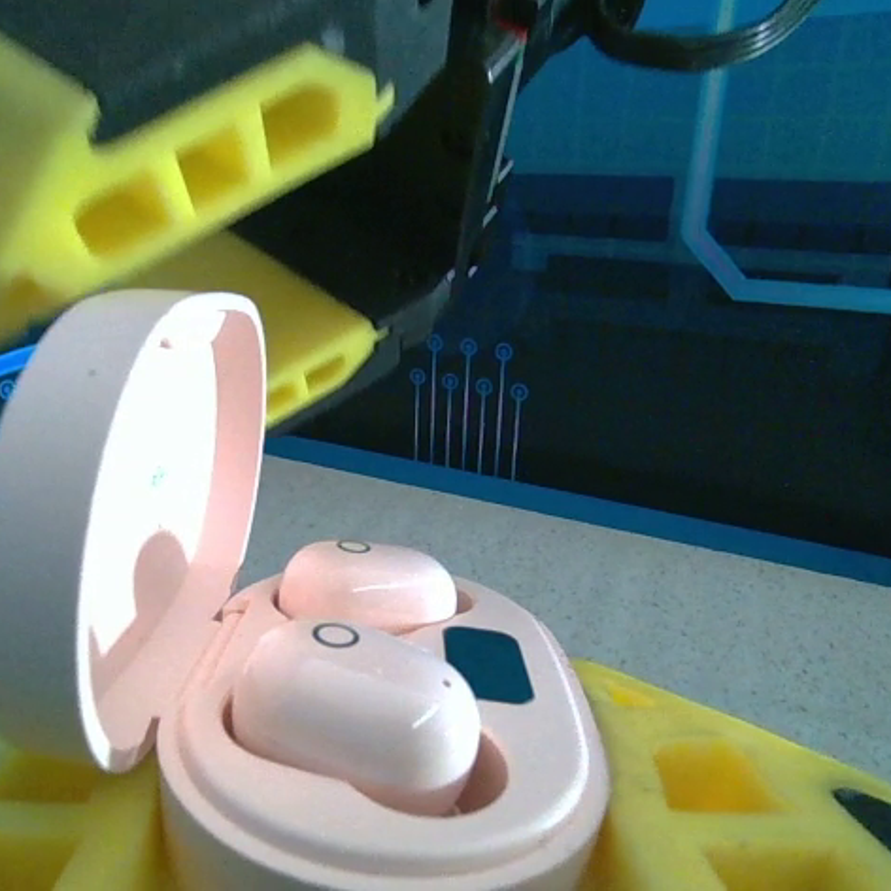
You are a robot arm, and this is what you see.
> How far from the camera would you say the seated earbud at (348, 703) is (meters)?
0.056 meters or so.
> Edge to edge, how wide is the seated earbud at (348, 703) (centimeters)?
Just about 1.2 centimeters.
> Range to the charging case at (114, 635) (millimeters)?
That's 70 millimeters.
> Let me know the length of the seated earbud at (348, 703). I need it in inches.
About 0.8 inches.
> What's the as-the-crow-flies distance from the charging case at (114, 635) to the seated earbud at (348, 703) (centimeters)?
roughly 2.7 centimeters
